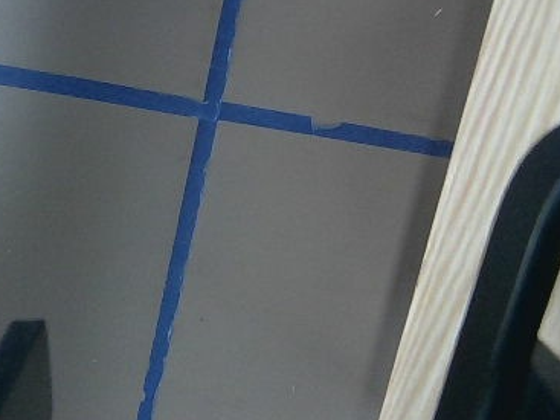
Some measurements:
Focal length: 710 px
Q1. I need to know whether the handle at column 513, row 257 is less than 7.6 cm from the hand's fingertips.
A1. Yes

